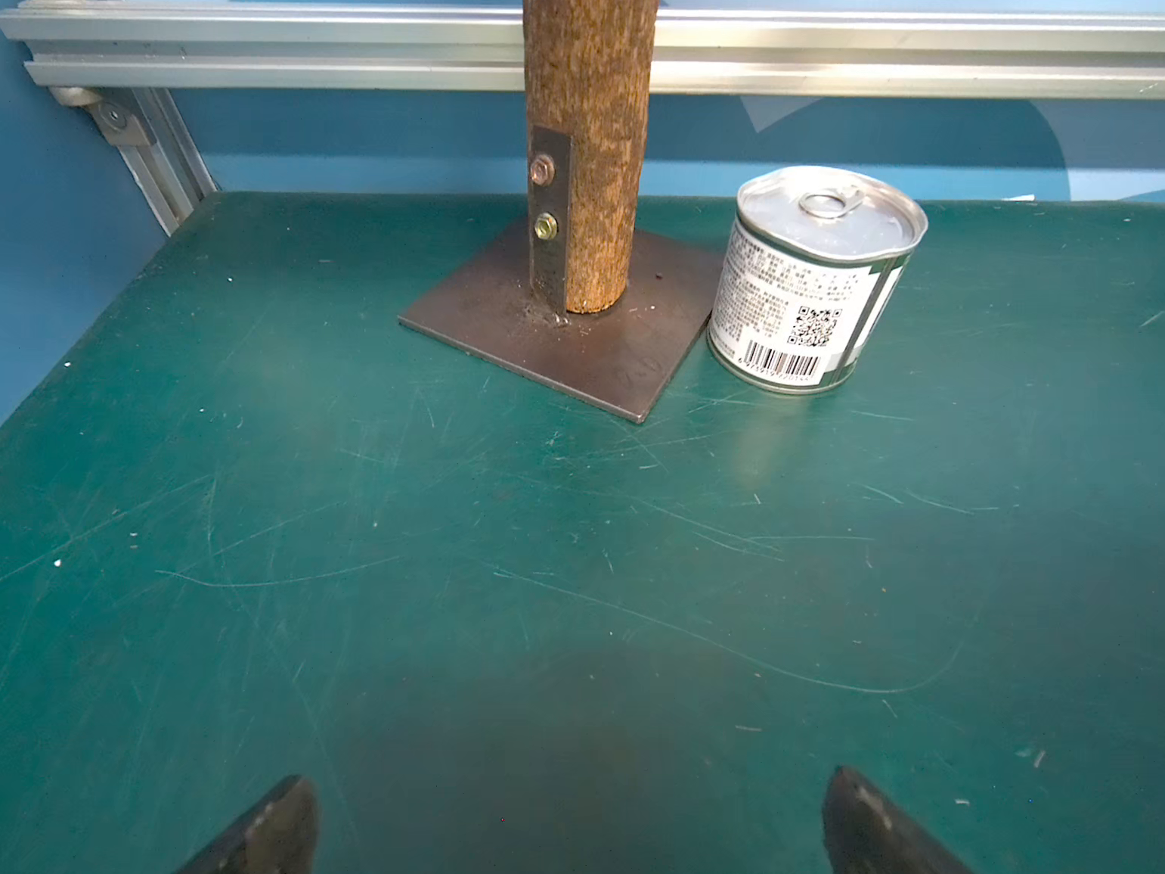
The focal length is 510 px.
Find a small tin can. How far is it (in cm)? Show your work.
Position in the image: (827, 234)
Edge pixels: (730, 237), (879, 314)
Span in the image = √((879 - 730)² + (314 - 237)²) = 168 px
Physical span ≈ 6.7 cm
Depth = focal length × physical span / span in the image = 510 × 6.7 / 168 = 20.3 cm
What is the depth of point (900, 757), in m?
0.15
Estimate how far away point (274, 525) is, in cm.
19.7
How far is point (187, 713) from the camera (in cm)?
15.7
